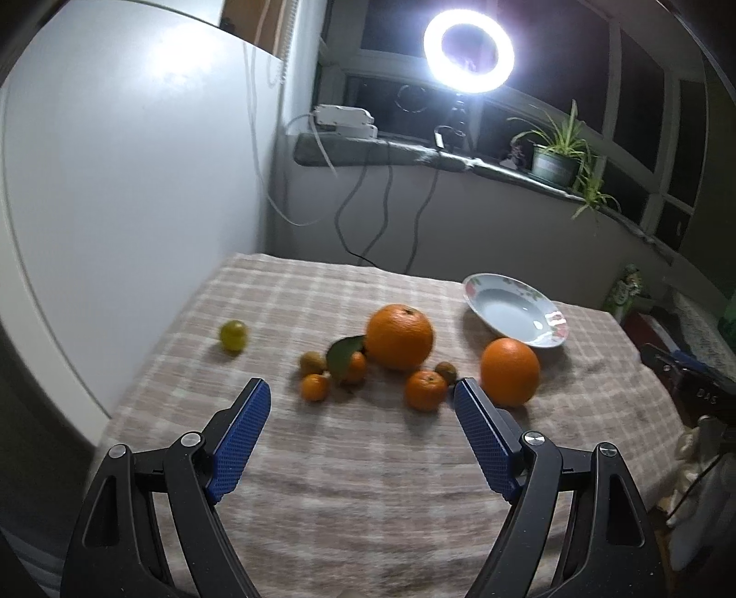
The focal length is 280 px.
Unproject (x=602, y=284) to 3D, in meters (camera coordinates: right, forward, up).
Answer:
(0.869, 0.754, 0.078)

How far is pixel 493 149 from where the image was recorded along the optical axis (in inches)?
46.29

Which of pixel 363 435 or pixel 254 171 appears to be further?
pixel 254 171

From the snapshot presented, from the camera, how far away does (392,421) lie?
9.56 inches

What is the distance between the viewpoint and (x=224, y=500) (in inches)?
6.17

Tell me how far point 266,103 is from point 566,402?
742 millimetres

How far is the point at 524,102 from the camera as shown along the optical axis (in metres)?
0.992

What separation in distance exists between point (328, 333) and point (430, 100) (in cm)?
136.4

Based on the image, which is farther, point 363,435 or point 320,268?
point 320,268

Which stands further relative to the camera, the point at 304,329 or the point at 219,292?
the point at 219,292

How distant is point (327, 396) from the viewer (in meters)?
0.258

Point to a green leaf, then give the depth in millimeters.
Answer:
(343, 359), 251 millimeters

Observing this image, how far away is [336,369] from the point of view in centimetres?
25.3

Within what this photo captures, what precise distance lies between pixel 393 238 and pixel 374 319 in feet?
1.537

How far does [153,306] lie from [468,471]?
1.249 ft

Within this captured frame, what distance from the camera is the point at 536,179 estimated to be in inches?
25.96

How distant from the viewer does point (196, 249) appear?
1.187ft

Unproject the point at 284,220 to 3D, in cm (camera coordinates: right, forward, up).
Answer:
(-20.7, 70.2, 22.6)
